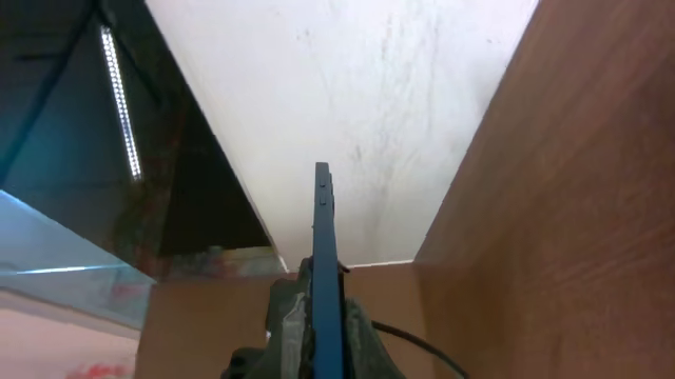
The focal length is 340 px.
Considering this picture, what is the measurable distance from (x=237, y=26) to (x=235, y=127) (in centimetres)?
15.6

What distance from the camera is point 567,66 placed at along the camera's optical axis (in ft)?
0.967

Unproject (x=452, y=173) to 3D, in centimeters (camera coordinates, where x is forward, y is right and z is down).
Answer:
(57.9, 20.1, -2.5)

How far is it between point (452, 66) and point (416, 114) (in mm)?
81

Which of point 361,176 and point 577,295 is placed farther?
point 361,176

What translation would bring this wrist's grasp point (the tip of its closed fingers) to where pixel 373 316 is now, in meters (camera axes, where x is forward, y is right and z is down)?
(0.808, 0.105, 0.304)

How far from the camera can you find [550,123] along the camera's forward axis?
0.324 meters

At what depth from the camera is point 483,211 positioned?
481 millimetres

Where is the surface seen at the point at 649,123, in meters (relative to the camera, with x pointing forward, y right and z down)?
(0.224, 0.208, -0.043)

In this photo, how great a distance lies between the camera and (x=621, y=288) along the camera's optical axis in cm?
25.5

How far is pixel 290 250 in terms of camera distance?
86.0cm

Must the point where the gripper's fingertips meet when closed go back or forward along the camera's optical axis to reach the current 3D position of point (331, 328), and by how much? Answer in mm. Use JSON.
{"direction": "back", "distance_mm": 18}

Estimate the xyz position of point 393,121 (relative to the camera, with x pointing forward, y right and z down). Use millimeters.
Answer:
(465, 81, -91)

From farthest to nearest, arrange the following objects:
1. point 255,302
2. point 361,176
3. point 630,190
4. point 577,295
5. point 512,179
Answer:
point 255,302 > point 361,176 > point 512,179 > point 577,295 > point 630,190

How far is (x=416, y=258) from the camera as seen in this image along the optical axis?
0.917 meters

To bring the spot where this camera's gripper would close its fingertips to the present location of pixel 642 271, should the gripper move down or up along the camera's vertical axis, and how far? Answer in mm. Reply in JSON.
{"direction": "down", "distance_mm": 23}

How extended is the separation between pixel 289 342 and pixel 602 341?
0.326m

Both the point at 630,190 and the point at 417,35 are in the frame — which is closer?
the point at 630,190

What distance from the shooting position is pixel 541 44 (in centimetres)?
32.8

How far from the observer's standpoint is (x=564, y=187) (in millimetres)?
310

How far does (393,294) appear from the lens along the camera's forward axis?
928 millimetres

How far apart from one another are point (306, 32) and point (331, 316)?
32.8 cm

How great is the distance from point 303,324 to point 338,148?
44.9 centimetres

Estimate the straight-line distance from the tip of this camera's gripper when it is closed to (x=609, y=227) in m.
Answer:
0.272

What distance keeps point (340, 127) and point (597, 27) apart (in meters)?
0.291

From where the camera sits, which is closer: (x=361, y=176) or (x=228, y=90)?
(x=228, y=90)

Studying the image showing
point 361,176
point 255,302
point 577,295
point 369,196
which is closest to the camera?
point 577,295
